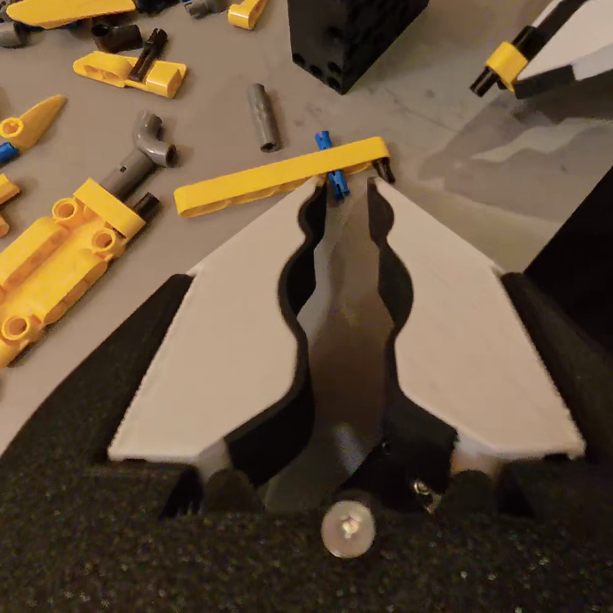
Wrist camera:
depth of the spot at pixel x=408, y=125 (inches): 6.1
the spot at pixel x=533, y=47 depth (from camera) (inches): 4.8
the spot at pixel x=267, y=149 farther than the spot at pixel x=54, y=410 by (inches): 3.1
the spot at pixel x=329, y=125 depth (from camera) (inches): 6.2
